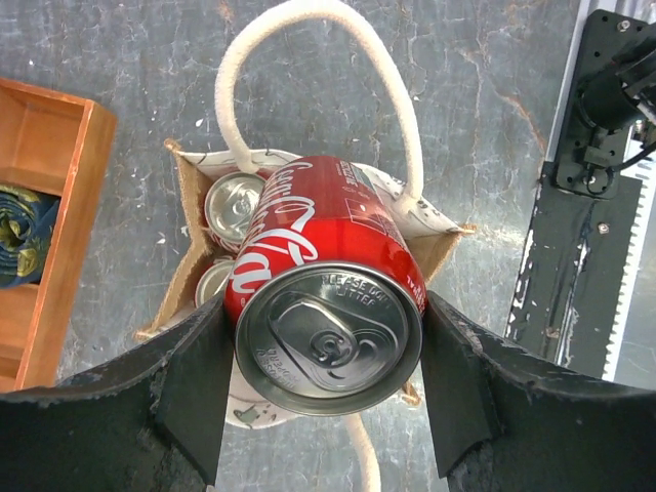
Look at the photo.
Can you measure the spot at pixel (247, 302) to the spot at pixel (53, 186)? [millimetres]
390 mm
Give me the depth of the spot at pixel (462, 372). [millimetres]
93 mm
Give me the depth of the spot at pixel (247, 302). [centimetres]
10.7 cm
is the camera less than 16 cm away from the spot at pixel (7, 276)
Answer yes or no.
no
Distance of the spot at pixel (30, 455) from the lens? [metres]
0.049 m
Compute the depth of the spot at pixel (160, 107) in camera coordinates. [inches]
16.0 in
